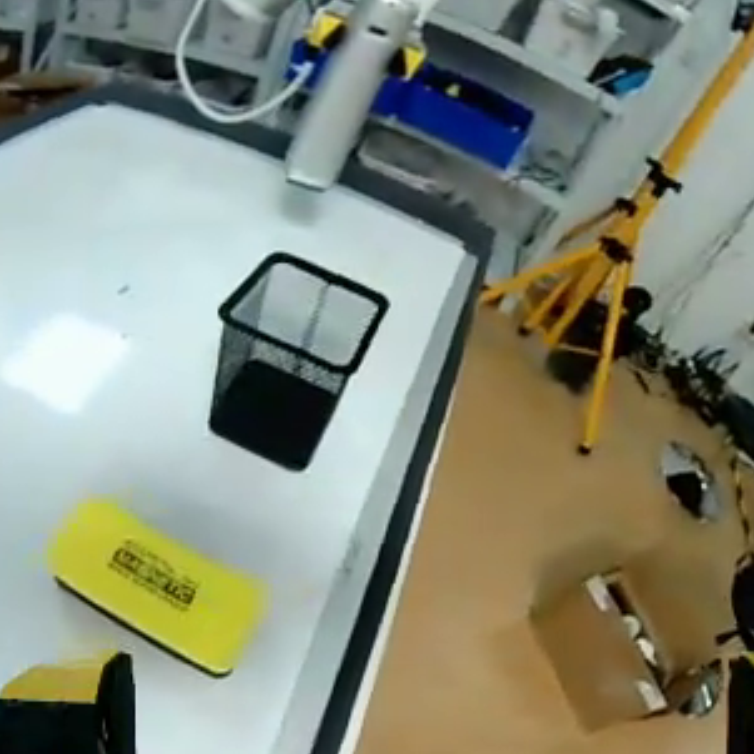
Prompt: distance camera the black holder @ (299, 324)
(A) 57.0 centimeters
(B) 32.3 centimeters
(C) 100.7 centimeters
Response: B

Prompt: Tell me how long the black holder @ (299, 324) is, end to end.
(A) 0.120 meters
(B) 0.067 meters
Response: A

